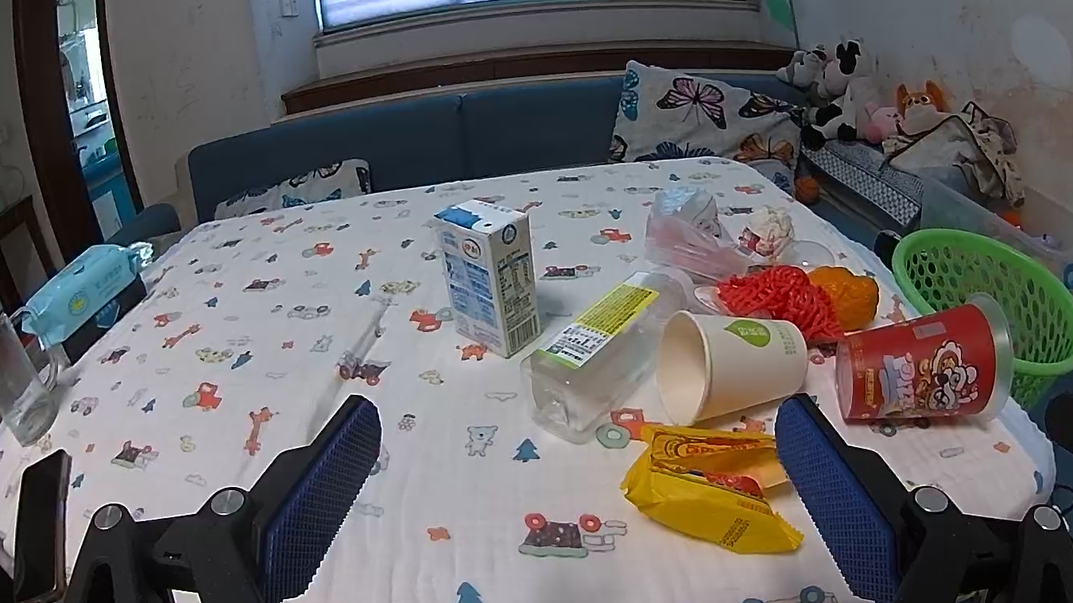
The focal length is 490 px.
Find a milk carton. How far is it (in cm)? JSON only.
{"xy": [484, 239], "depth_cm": 32.7}
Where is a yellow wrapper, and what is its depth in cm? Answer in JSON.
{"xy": [700, 483], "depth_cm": 21.3}
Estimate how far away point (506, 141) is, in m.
1.454
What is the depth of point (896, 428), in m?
0.267
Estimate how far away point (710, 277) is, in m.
0.388
